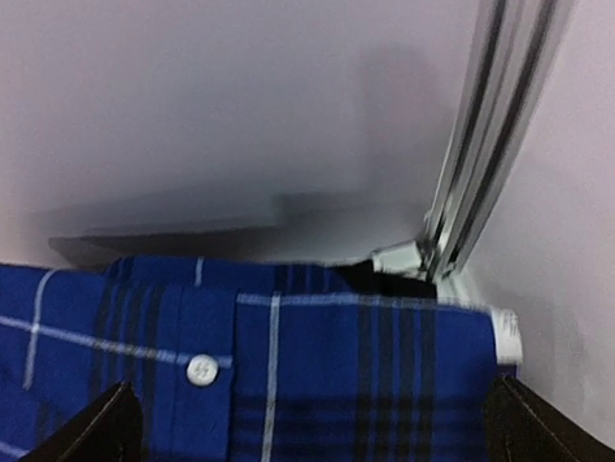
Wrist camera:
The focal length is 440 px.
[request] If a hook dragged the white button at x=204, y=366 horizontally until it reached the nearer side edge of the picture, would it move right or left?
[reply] Left.
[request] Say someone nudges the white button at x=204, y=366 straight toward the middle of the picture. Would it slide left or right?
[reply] Right.
